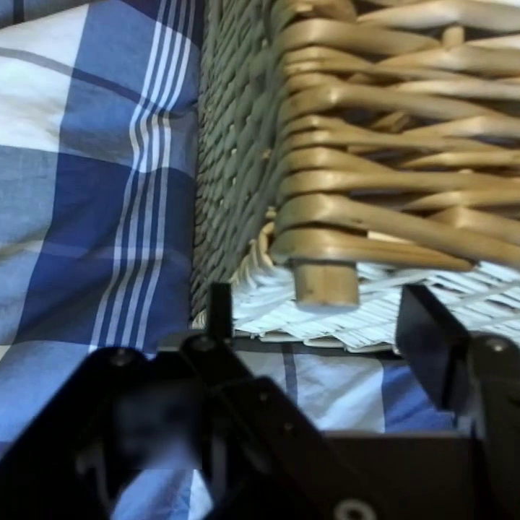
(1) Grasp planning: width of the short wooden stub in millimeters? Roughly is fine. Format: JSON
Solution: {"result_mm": 17}
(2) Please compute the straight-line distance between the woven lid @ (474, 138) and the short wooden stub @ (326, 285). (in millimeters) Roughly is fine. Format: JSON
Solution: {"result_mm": 65}
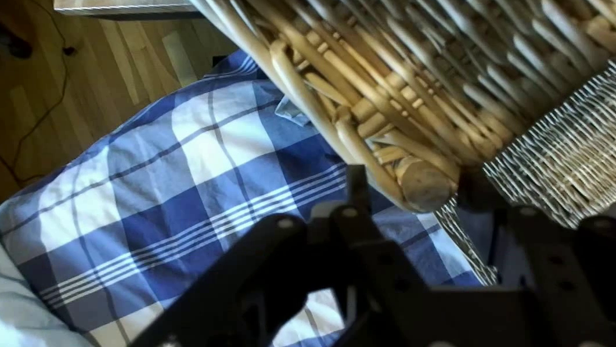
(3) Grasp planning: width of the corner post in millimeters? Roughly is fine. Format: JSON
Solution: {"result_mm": 23}
